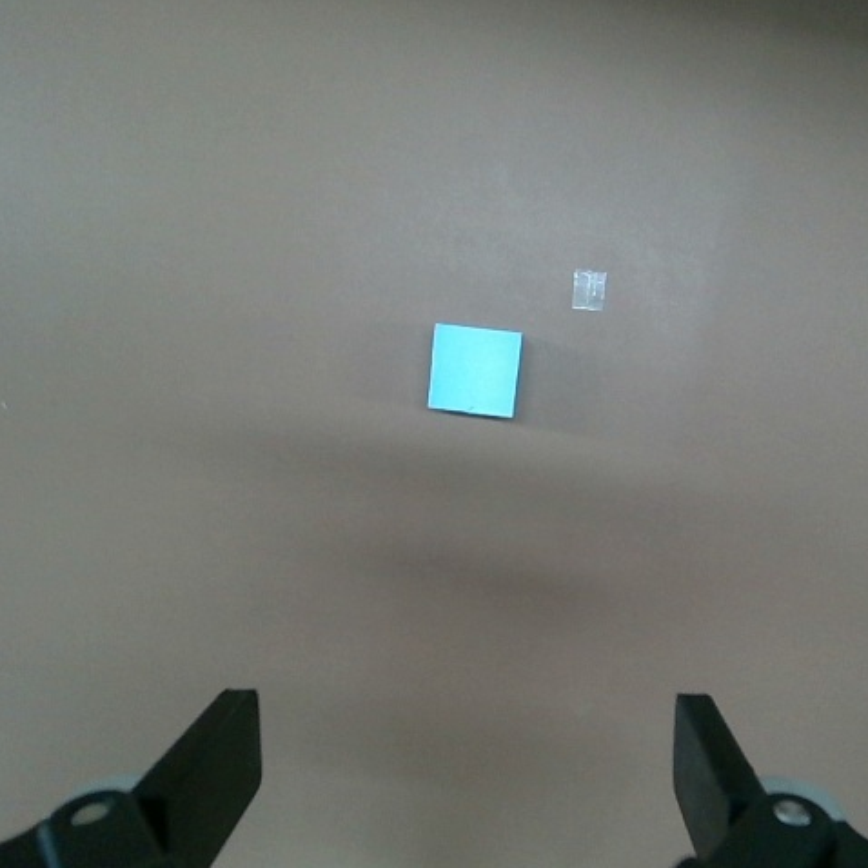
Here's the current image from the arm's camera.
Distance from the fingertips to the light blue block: 38.9 cm.
